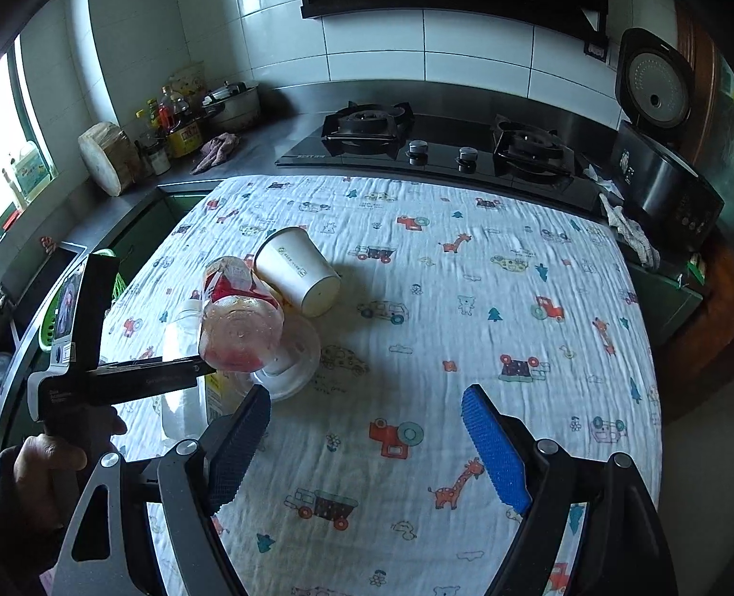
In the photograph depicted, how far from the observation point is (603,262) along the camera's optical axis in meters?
0.332

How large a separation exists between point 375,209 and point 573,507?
45.1cm

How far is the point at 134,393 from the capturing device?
0.134 meters

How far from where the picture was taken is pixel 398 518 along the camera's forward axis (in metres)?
0.179

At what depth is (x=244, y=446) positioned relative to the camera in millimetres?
79

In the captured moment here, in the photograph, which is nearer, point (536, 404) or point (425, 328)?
point (536, 404)

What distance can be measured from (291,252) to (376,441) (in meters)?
0.196

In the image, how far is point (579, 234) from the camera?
0.372 metres

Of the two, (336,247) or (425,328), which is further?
(336,247)

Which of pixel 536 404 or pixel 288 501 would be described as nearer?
pixel 288 501

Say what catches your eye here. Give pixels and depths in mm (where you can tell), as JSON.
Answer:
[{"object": "gas hob", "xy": [440, 134], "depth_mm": 676}, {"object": "paper cup", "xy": [297, 272], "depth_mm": 275}, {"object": "white lid", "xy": [293, 363], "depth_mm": 244}, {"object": "black rice cooker", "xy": [660, 144]}, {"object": "table", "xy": [460, 283], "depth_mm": 323}]

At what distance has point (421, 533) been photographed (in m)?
0.169

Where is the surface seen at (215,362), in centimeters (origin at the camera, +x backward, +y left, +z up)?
(-19.8, 11.5, -4.8)

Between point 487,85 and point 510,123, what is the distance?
21.4 cm

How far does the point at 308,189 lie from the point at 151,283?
0.313 metres

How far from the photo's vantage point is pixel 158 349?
295 mm

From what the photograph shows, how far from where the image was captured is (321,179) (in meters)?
0.511

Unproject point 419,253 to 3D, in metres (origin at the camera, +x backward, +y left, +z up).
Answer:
(-0.359, -0.065, 0.055)
